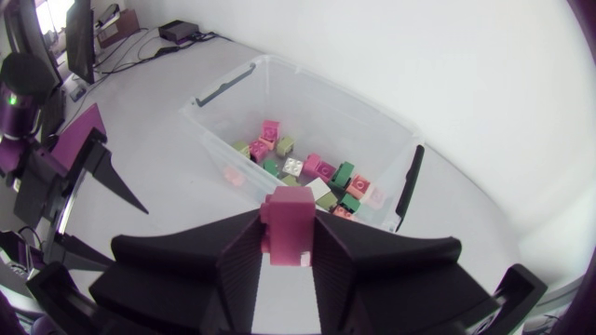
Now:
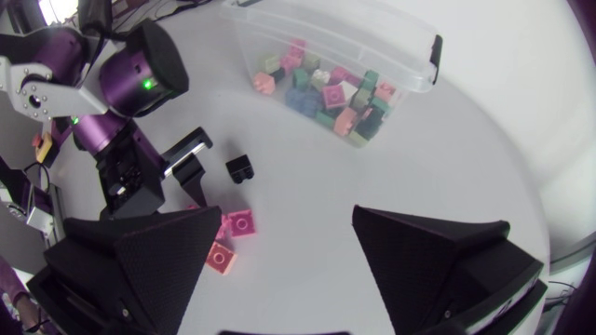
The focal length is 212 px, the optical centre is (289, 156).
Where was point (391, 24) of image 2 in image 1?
[370, 118]
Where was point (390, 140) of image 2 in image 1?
hidden
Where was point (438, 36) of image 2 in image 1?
[419, 148]
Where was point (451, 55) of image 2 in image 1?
[438, 120]
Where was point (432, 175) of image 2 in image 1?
hidden
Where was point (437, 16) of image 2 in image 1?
[427, 78]
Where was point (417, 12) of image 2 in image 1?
[405, 74]
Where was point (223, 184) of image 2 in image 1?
hidden
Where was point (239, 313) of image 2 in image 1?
out of view
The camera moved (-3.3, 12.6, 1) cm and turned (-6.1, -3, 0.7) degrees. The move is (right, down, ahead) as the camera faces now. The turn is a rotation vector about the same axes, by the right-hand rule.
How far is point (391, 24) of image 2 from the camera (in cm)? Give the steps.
Same point in image 1: (370, 118)
Lens distortion: too large to triangulate
Depth by eye: about 26.2 cm
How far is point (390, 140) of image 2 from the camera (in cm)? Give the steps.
Same point in image 1: hidden, so can't triangulate
Depth by eye: about 33.2 cm
